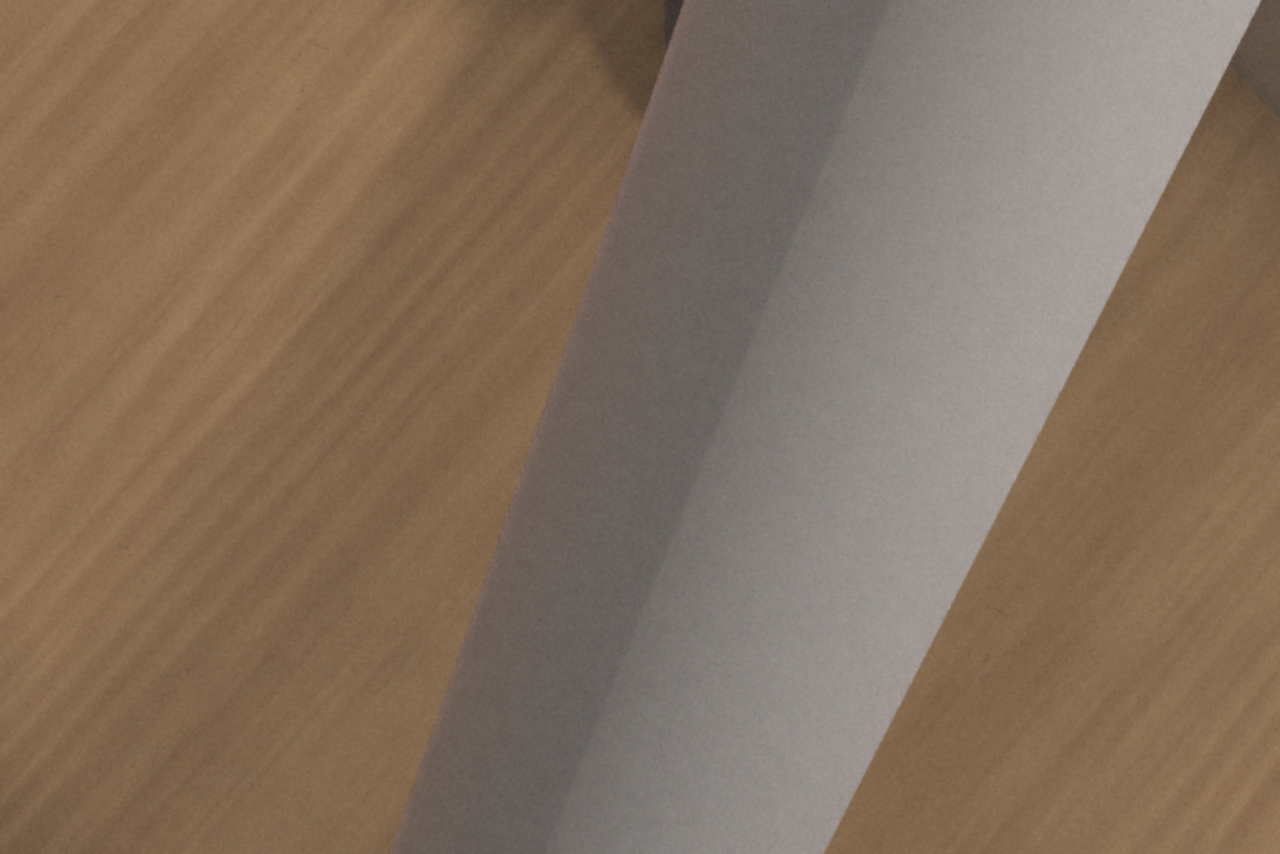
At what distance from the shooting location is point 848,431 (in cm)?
28.9

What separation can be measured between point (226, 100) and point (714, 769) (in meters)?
0.336

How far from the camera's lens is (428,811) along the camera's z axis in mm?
363

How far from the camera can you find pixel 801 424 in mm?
290

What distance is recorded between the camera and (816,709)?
1.052ft

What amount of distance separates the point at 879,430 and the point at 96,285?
0.358 m

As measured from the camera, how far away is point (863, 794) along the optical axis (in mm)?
587

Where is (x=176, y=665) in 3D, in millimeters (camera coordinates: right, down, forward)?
(-110, 57, 591)

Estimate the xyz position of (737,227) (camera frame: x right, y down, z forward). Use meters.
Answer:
(0.011, -0.023, 0.281)

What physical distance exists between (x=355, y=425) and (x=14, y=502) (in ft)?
0.274

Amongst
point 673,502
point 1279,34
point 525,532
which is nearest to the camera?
point 673,502

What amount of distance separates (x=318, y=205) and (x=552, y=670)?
0.304 m

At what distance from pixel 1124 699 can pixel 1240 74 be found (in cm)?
15.9

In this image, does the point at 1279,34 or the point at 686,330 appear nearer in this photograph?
the point at 686,330

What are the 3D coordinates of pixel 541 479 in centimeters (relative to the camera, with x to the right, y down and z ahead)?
(-1.3, 0.7, 32.4)

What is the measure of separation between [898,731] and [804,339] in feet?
1.051

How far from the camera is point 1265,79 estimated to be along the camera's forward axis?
609 mm

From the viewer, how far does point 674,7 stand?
0.587 m

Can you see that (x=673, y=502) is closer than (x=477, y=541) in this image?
Yes

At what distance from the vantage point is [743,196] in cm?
27.9

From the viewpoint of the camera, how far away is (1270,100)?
0.614 meters

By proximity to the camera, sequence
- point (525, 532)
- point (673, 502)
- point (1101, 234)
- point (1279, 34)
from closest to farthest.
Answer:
point (1101, 234), point (673, 502), point (525, 532), point (1279, 34)
